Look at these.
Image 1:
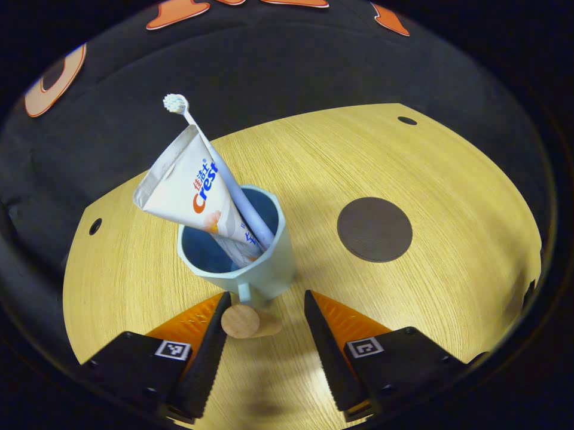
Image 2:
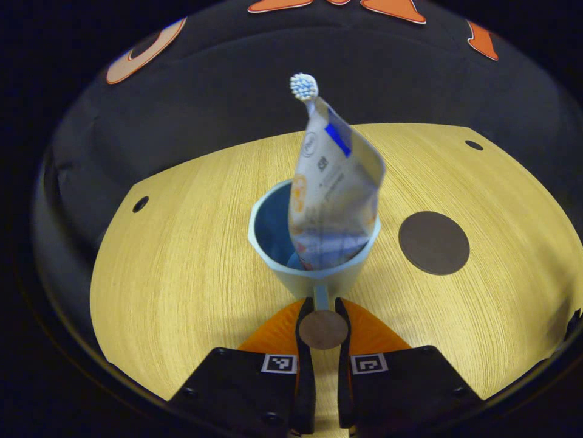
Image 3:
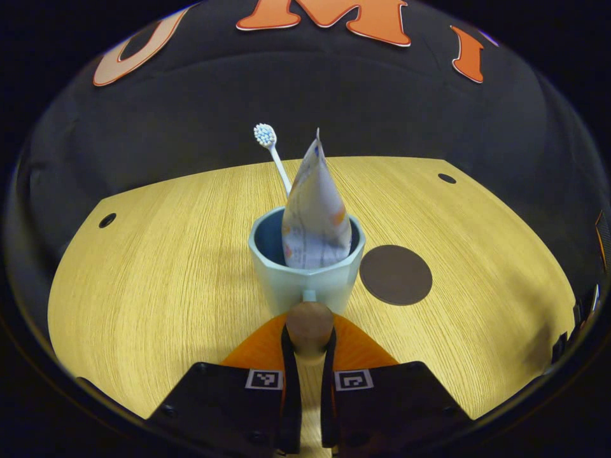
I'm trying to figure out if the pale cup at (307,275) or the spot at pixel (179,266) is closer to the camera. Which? Should be the pale cup at (307,275).
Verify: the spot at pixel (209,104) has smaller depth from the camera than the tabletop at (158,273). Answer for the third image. Nope
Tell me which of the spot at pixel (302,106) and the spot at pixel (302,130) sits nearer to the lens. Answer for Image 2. the spot at pixel (302,106)
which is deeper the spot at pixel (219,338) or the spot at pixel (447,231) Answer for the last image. The more distant is the spot at pixel (447,231).
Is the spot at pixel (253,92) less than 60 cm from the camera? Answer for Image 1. Yep
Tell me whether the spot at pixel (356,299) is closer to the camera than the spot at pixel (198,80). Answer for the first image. Yep
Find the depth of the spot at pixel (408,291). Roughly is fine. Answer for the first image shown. Estimated at 17 cm.
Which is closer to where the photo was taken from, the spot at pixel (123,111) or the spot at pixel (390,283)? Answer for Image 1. the spot at pixel (390,283)
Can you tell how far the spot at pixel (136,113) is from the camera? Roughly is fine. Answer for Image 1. Somewhere near 28 cm.
